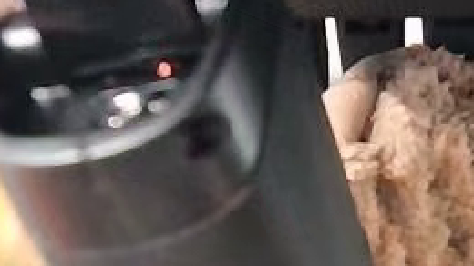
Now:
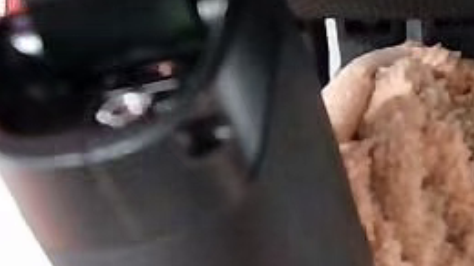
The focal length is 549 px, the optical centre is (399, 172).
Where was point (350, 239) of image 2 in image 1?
on the gripper
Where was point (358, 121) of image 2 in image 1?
moved
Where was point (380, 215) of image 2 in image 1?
moved
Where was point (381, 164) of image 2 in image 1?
moved
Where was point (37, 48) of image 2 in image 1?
on the gripper
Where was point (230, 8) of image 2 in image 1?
on the gripper
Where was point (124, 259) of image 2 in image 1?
on the gripper
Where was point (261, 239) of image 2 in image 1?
on the gripper
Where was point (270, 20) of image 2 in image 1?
on the gripper
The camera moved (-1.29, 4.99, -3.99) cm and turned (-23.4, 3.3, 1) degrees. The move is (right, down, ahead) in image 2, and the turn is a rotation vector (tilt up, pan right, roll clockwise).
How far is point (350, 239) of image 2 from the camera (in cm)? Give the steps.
Match in image 1: it moves with the camera, so can't triangulate
Depth by eye ≈ 7.9 cm
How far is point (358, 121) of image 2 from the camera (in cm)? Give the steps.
Match in image 1: it moved, so can't triangulate
Depth by eye ≈ 10.0 cm
